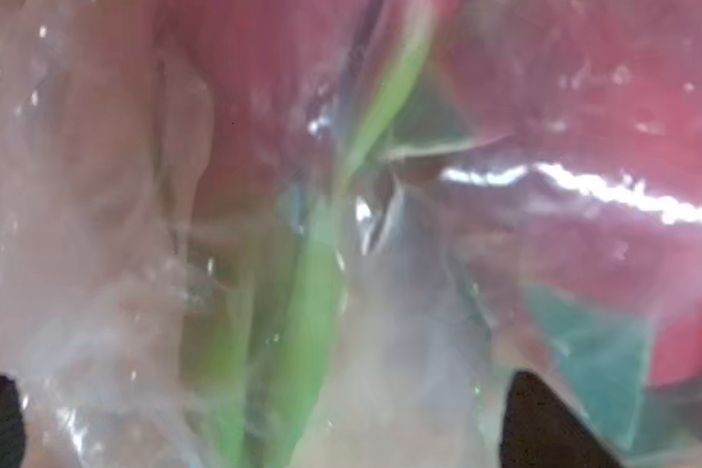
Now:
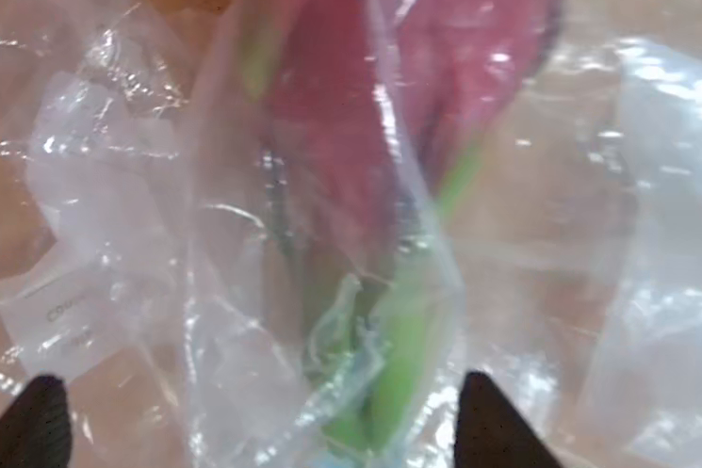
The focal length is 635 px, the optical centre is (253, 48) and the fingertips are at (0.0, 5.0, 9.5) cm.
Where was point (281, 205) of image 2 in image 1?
[165, 125]
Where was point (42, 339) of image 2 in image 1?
out of view
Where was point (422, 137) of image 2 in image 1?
[361, 20]
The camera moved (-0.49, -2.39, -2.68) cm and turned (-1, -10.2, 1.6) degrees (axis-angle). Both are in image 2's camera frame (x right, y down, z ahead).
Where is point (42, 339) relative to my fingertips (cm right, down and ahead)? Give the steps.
In image 1: out of view, so can't triangulate
Depth ≈ 21.3 cm
Right of the camera ≈ -7.1 cm
Down from the camera ≈ 9.2 cm
From the fingertips = (right, down, depth) - fingertips = (-7.1, 9.2, 21.3) - (0.0, 5.0, 9.5) = (-7.1, 4.2, 11.8) cm
Would the fingertips close on that exact spot? no
